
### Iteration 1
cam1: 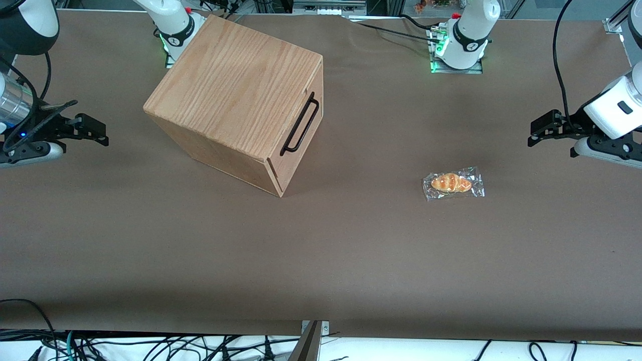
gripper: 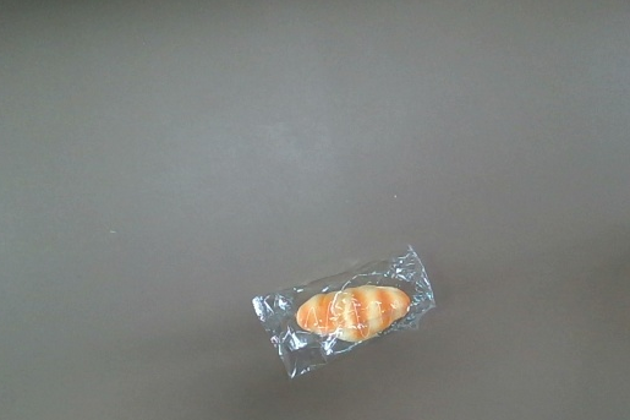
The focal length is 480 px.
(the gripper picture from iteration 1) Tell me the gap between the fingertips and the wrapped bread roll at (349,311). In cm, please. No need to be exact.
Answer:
39cm in a straight line.

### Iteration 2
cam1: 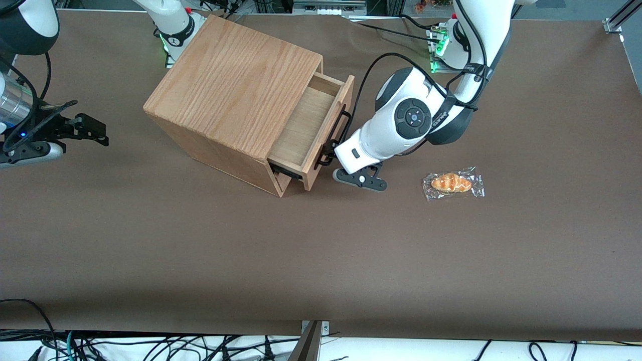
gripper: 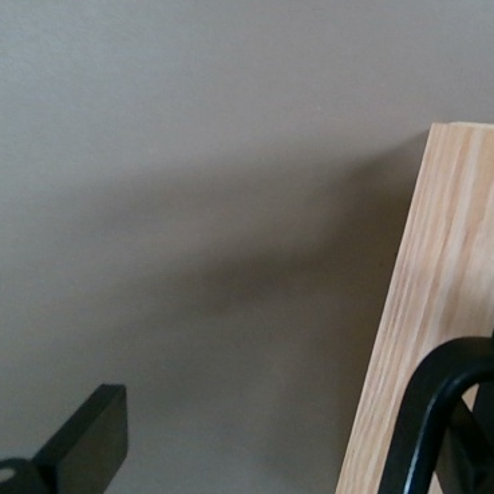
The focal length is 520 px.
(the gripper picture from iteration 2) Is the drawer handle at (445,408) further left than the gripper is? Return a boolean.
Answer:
False

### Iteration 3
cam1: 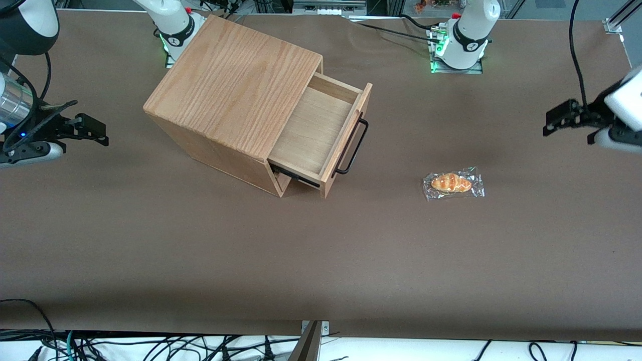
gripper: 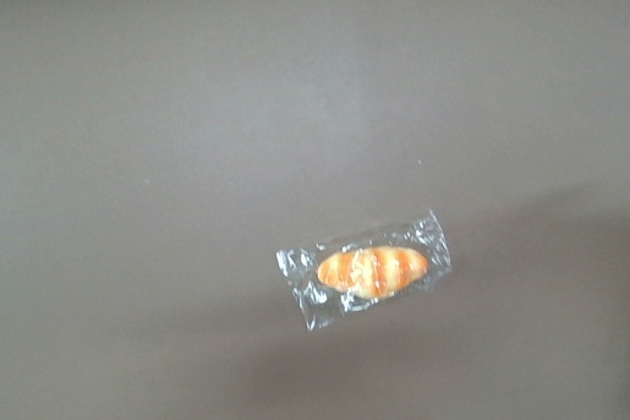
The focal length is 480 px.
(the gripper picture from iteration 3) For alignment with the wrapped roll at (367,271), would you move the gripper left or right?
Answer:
My answer: right.
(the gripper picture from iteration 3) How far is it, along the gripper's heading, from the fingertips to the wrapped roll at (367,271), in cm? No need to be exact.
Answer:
41cm forward.
